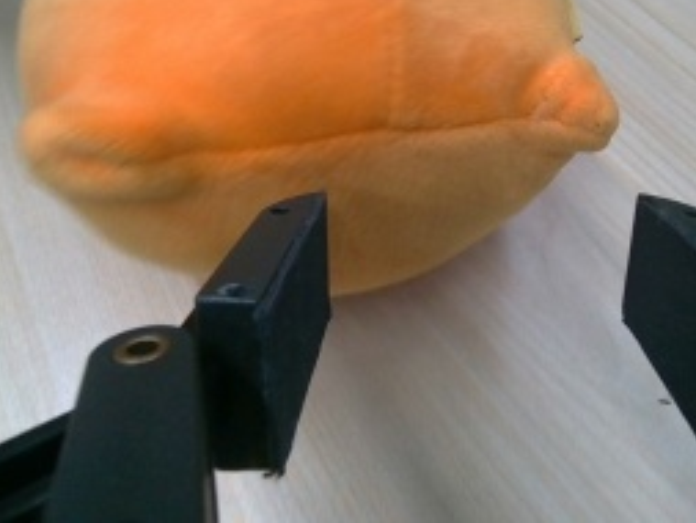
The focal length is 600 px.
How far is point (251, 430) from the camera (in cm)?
7.1
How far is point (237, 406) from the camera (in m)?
0.071
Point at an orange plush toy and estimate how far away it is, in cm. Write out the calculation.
Pixel: (298, 34)
Endpoints: (23, 78), (598, 78)
Size in pixels = 598 - 23 = 575 px
Actual size: about 11.6 cm
Distance = focal length * actual size / size in pixels = 600 * 11.6 / 575 = 12.1 cm
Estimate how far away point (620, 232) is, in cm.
19.2
